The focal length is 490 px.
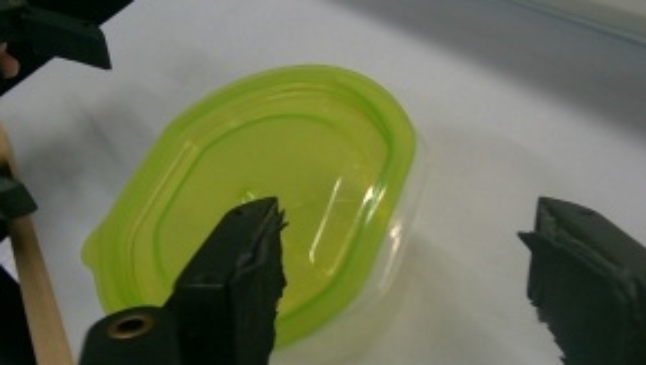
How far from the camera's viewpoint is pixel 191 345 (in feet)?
0.243

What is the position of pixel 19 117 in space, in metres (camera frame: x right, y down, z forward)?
(-0.227, -0.048, 0.388)

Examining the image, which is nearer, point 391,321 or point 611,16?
point 391,321

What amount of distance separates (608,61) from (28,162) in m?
0.353

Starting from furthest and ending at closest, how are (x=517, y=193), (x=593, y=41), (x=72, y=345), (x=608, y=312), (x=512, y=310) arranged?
1. (x=72, y=345)
2. (x=593, y=41)
3. (x=517, y=193)
4. (x=512, y=310)
5. (x=608, y=312)

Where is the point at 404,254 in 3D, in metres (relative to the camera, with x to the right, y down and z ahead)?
(0.032, 0.028, 0.186)

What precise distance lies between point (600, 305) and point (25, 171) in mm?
362

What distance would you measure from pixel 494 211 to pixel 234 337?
0.435 feet

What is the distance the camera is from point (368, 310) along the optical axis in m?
0.179

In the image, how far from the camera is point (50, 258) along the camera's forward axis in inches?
10.91

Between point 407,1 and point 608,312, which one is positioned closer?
point 608,312

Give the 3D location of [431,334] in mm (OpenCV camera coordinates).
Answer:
(38, 53, 163)

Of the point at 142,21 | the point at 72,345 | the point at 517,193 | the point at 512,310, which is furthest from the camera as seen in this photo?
the point at 142,21

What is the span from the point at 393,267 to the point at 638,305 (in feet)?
0.383

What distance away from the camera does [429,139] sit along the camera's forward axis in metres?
0.212

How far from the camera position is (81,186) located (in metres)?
0.303

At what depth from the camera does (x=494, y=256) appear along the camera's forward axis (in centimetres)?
16.9

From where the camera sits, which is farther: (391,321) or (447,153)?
(447,153)

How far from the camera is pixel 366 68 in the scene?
10.10 inches

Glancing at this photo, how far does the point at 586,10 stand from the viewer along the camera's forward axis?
0.662 ft

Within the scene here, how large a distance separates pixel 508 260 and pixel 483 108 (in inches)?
2.90

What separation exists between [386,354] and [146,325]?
11.4 cm

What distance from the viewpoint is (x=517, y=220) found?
174 mm
